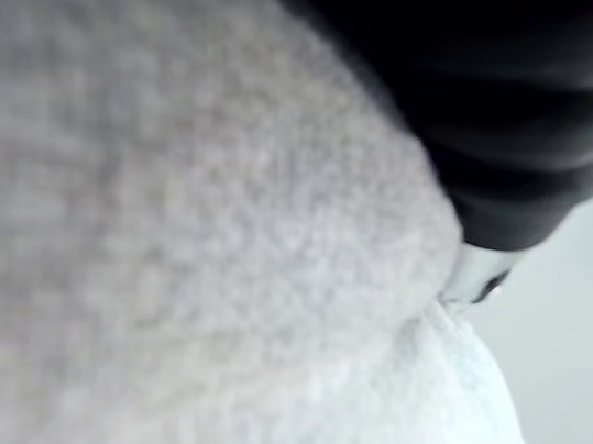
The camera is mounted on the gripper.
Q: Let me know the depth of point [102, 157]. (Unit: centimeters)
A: Around 8cm.
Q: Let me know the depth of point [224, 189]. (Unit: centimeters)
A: Around 9cm.
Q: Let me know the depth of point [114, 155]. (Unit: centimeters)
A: Around 8cm.
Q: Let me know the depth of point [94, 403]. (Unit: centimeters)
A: Around 7cm.
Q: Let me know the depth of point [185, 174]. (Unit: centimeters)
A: Around 8cm.
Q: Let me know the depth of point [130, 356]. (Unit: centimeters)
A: Around 8cm.
